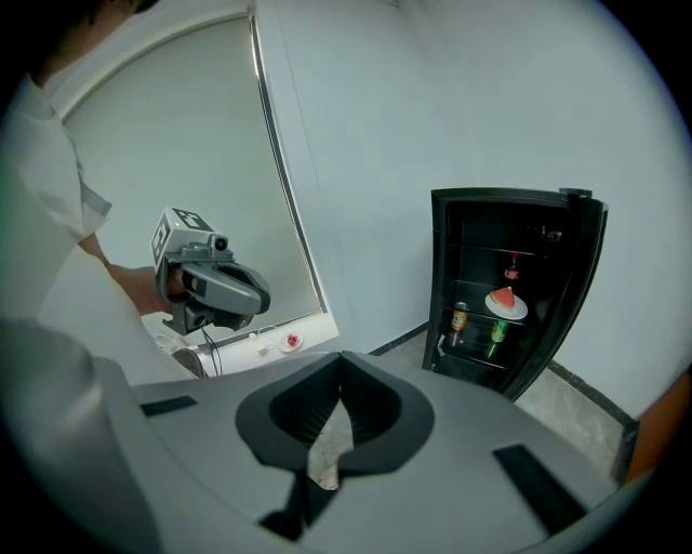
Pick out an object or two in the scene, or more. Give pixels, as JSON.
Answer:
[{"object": "plate", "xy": [516, 311]}]

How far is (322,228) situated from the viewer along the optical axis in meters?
0.715

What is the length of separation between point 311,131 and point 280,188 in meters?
0.320

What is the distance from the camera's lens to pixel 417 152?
756 mm

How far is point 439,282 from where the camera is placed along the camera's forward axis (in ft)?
1.578

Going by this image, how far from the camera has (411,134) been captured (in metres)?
0.709

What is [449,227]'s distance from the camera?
0.427 metres

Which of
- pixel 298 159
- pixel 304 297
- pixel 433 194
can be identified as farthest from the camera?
pixel 304 297

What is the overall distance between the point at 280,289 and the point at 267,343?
37.2 cm

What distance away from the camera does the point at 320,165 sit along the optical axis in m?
0.618

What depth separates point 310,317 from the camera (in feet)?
3.575

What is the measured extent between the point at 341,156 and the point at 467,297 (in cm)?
87.2

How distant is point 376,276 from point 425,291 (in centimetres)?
46.6

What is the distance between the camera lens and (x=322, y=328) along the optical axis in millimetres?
999

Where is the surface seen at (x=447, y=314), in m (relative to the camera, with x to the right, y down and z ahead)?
(0.405, 0.156, 0.584)

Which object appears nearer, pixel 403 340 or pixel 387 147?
pixel 387 147

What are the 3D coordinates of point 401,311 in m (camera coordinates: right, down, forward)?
(0.388, 0.248, 1.088)

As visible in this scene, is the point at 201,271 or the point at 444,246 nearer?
the point at 201,271
